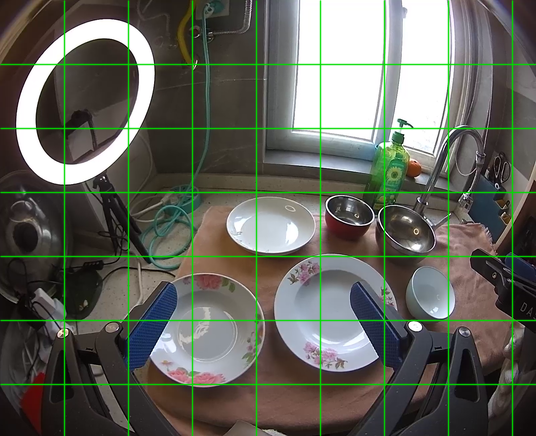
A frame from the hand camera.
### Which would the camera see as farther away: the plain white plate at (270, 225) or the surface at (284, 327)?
The plain white plate at (270, 225)

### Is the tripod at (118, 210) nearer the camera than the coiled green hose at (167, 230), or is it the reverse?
The tripod

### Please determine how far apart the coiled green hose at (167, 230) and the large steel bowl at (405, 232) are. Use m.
0.561 m

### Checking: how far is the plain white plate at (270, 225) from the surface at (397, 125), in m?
0.418 m

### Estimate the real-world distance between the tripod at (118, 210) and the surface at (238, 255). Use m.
0.258 m

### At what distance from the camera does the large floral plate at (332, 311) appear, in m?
0.295 m

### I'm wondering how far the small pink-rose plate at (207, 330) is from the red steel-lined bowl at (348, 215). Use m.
0.377 m

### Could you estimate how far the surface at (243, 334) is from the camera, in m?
0.262 m

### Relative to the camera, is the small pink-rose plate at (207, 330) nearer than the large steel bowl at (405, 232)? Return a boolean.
True

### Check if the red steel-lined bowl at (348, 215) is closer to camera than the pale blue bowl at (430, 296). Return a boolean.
False

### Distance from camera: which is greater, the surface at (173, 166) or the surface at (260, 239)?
The surface at (173, 166)

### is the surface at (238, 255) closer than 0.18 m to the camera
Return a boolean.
False

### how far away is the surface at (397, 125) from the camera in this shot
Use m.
0.401 m

